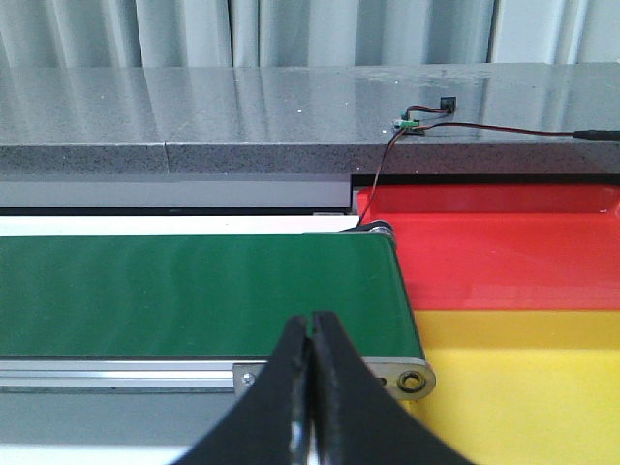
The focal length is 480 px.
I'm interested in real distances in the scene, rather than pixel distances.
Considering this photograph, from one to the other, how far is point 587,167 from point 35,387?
0.57 meters

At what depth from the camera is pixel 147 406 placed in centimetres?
29.5

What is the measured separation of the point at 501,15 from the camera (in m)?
1.06

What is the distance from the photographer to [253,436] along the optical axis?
6.8 cm

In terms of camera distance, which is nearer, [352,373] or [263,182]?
[352,373]

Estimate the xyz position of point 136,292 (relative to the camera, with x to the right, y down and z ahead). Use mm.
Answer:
(-120, 50, 336)

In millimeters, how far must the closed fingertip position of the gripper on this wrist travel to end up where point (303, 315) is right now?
194

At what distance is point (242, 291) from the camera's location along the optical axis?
0.33 m

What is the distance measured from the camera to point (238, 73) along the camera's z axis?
1.03 m

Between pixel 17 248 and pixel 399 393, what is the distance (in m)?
0.32

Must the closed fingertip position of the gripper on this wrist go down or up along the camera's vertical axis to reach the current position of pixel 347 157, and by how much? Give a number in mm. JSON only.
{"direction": "up", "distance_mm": 107}

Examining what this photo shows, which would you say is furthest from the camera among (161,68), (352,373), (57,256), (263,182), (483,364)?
(161,68)

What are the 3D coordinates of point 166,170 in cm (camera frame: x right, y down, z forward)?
(-17.0, -6.1, 57.6)

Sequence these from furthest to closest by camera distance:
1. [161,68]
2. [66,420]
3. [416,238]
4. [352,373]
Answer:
[161,68]
[416,238]
[66,420]
[352,373]

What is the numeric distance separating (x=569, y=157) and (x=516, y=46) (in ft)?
2.12

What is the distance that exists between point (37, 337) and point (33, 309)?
0.03 meters

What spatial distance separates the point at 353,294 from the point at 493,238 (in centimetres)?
27.1

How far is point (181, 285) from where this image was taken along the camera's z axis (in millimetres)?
343

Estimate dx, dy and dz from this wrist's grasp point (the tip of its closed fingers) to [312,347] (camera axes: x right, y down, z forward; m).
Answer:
(-0.002, -0.006, -0.019)

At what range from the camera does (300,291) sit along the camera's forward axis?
33.2cm

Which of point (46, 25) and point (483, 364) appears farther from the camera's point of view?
point (46, 25)

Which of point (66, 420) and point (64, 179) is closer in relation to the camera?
point (66, 420)

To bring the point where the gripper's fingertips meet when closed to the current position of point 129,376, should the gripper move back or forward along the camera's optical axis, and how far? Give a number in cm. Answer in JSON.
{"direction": "forward", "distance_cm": 16.4}

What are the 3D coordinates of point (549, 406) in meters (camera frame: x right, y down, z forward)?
(0.162, 0.123, 0.321)

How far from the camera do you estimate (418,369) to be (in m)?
0.27

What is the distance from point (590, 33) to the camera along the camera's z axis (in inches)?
41.61

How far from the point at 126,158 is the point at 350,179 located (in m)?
0.27
